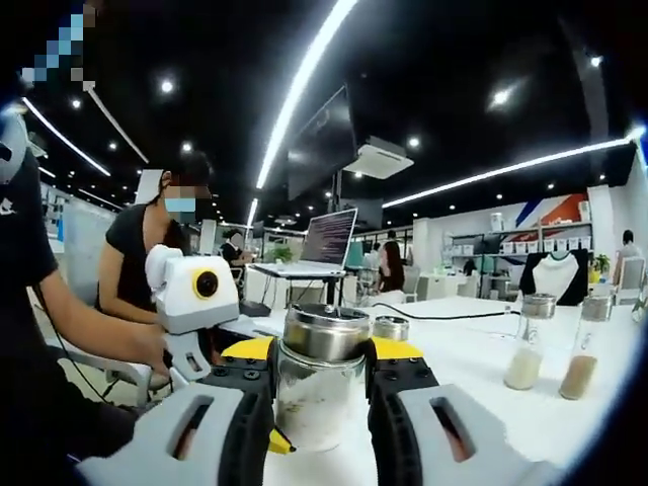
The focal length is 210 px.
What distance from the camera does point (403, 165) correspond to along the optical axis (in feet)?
10.075

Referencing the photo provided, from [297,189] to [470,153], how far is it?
137.33 inches

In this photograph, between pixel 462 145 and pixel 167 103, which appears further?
pixel 462 145

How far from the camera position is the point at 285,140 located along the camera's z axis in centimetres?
331.5

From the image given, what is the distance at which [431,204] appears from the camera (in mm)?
5169

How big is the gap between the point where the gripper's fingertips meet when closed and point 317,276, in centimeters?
61.3

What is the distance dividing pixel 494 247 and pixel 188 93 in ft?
17.074

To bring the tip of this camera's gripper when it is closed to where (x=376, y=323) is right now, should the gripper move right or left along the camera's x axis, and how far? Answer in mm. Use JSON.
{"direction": "right", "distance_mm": 53}

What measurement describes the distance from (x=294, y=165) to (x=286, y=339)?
1093 mm

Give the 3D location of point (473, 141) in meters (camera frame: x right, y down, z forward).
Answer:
(2.406, -1.619, 2.485)

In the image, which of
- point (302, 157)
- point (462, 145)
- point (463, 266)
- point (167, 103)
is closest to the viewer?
point (302, 157)

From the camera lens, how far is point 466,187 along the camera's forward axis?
4067mm

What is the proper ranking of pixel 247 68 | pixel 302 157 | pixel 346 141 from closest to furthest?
1. pixel 346 141
2. pixel 302 157
3. pixel 247 68

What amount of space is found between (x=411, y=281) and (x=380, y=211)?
3.160 feet

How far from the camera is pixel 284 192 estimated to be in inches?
221.87

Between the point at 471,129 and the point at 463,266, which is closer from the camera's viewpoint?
the point at 471,129

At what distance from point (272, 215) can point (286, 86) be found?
4.185 m

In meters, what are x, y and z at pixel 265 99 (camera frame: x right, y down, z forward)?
(-0.757, -1.926, 2.336)

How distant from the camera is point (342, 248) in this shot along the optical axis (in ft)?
2.523

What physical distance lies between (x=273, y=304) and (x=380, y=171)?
8.977 feet

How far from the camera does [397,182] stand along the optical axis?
14.660 ft

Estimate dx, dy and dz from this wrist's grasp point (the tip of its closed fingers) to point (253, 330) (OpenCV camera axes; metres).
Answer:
(-0.074, 0.025, 0.049)

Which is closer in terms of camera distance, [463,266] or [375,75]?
[375,75]

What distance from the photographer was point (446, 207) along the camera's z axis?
16.665 ft

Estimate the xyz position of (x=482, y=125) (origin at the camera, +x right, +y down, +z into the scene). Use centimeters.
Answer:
(230.6, -169.7, 206.8)

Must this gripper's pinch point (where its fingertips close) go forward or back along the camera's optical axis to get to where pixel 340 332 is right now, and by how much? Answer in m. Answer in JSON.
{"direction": "back", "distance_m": 0.036}

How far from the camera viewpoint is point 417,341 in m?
0.371
